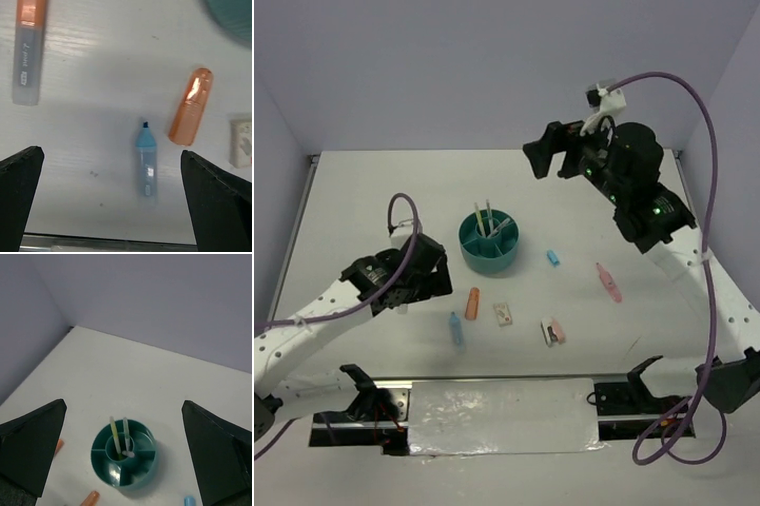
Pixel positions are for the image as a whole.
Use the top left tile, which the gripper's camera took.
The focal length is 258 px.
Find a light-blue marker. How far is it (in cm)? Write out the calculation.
Location: (146, 163)
Edges: (146, 121), (146, 196)
Apparent span = 196 - 121 = 75 px
True span ≈ 8.7 cm
Distance = focal length * true span / apparent span = 258 * 8.7 / 75 = 29.9 cm
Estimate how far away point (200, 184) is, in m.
0.113
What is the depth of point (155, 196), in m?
0.305
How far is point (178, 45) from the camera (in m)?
0.265
